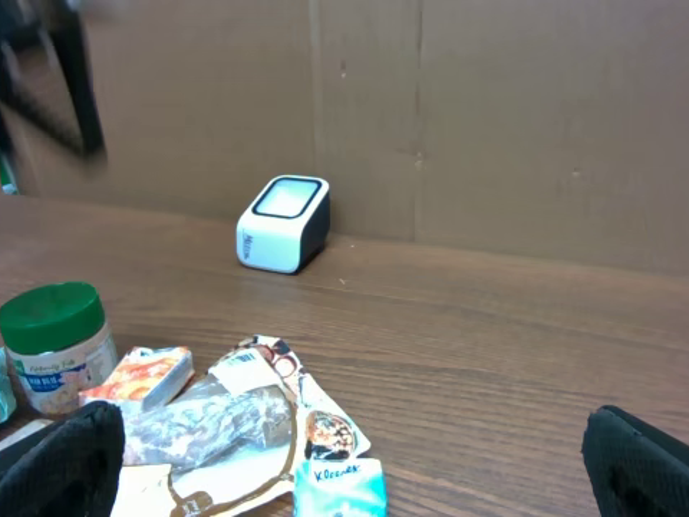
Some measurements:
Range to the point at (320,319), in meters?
0.482 meters
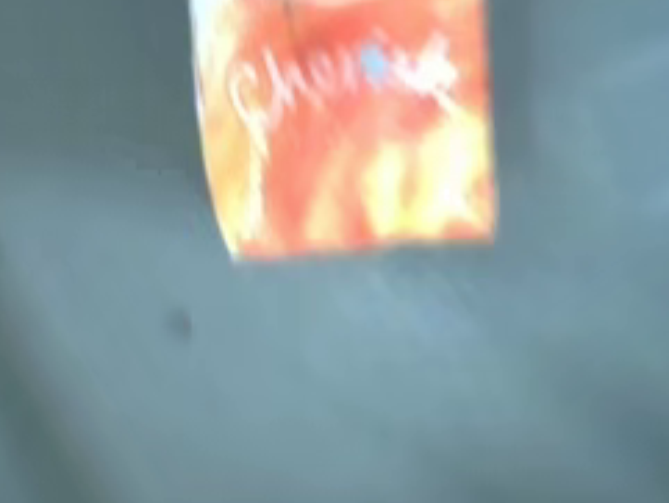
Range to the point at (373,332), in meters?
0.210 meters
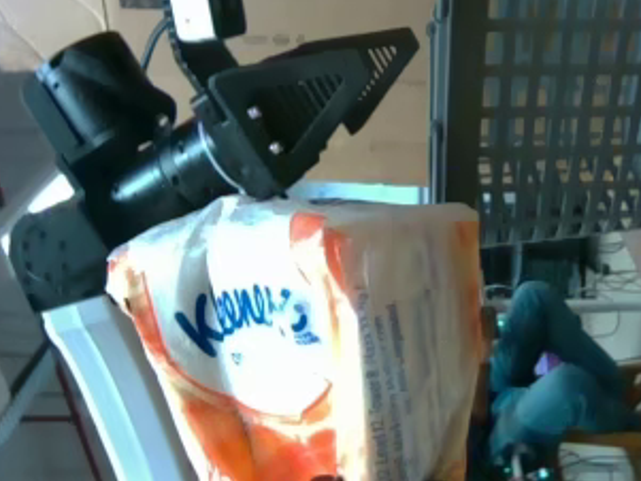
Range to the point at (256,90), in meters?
0.388 meters
